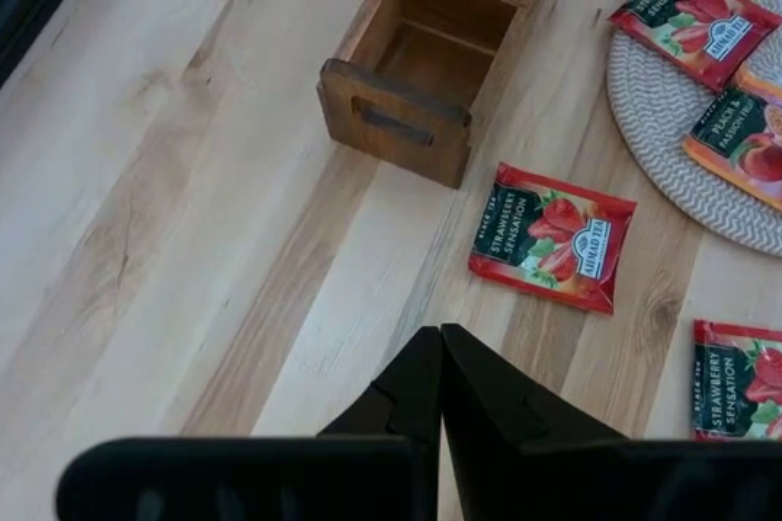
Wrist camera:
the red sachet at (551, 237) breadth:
0.072 m
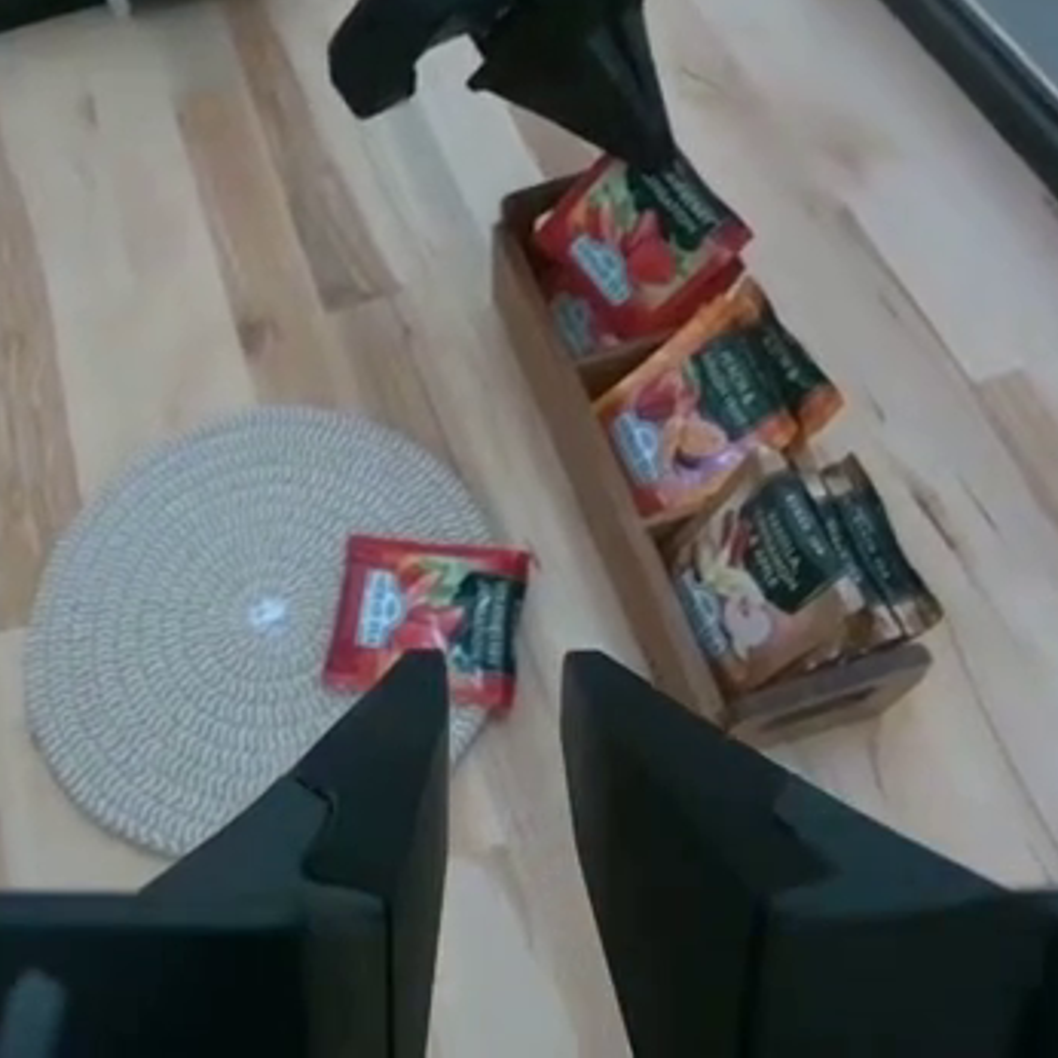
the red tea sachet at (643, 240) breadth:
0.066 m
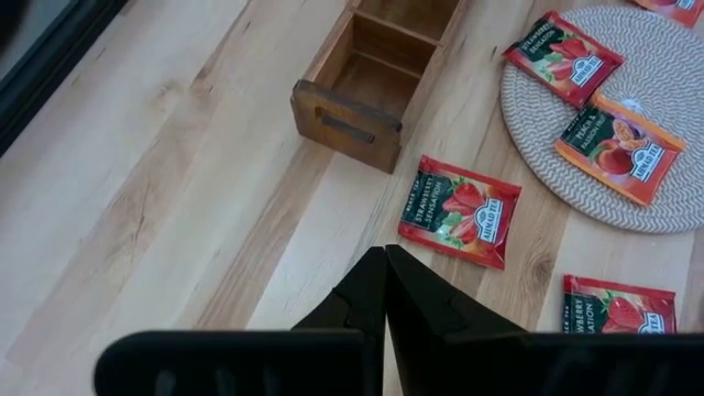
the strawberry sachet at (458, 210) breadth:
0.073 m
